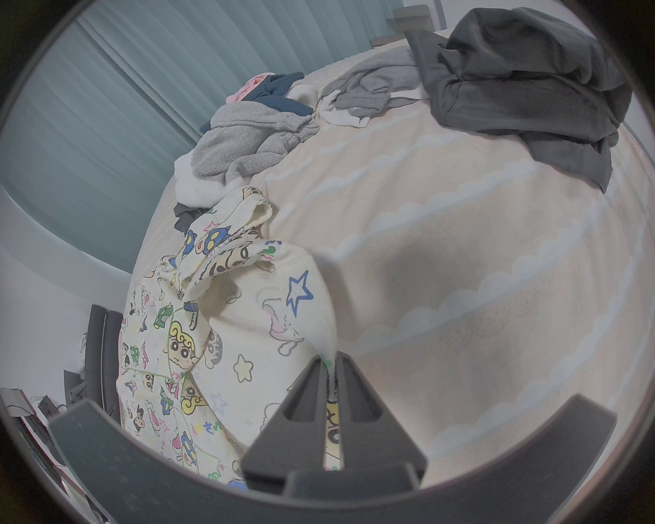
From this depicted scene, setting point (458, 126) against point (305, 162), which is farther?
point (305, 162)

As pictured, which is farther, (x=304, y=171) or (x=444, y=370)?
(x=304, y=171)

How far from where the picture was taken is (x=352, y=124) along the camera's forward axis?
0.703 ft

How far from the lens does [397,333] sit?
0.10 m

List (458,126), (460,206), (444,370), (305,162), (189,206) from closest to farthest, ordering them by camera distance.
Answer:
(444,370), (460,206), (458,126), (305,162), (189,206)

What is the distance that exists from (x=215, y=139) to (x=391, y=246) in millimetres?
300

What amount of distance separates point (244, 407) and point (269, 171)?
283 millimetres

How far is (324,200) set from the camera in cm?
17.2

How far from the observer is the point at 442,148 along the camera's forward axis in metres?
0.14

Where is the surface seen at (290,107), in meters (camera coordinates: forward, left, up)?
(0.228, 0.061, 0.253)

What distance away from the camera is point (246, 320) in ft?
0.41

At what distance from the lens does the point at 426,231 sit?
12.0 centimetres

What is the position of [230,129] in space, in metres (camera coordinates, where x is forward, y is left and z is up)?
(0.213, 0.151, 0.206)

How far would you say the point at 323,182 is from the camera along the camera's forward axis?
0.18m

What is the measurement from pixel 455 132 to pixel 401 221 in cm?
14.3

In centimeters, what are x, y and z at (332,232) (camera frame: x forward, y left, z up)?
(15.2, -0.4, 2.6)

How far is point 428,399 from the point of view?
79mm

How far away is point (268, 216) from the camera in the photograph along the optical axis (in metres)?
0.18

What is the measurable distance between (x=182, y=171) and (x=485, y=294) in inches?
16.49

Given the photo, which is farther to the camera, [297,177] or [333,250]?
[297,177]

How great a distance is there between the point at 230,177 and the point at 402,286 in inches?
10.58

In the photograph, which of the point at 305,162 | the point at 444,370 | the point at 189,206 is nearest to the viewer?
the point at 444,370

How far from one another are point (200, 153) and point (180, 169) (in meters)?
0.06
